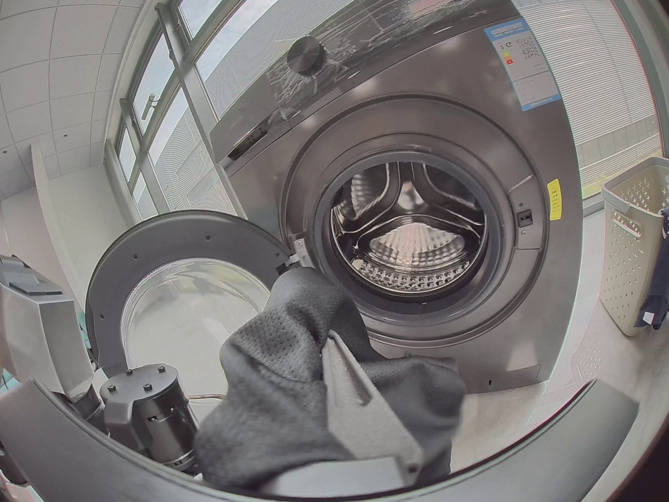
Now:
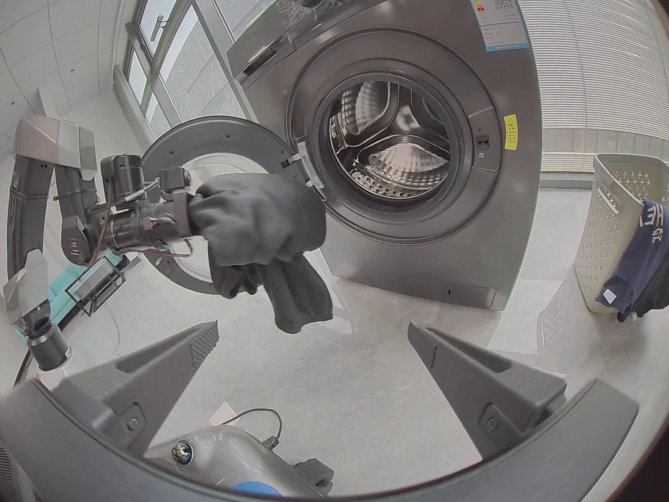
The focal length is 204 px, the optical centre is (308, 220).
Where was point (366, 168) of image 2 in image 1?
[369, 254]
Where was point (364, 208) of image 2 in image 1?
[380, 311]
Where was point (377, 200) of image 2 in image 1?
[395, 298]
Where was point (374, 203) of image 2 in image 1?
[392, 302]
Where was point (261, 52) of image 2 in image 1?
[248, 133]
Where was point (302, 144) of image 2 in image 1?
[300, 242]
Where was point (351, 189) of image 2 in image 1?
[361, 288]
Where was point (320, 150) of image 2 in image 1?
[324, 248]
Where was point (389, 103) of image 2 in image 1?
[389, 180]
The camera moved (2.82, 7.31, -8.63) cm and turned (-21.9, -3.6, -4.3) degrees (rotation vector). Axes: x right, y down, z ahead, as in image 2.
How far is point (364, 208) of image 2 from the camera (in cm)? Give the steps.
In image 1: (380, 311)
Lens distortion: too large to triangulate
Estimated depth: about 49.2 cm
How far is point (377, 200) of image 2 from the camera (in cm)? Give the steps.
In image 1: (395, 298)
Lens distortion: too large to triangulate
Estimated depth: about 51.1 cm
